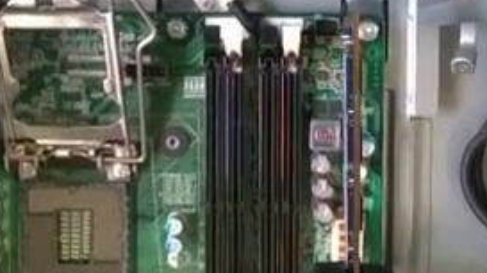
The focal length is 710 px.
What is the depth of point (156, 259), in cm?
27.1
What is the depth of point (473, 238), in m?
0.286
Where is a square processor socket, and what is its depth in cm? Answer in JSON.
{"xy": [77, 227], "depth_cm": 26.9}
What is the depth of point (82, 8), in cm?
24.0
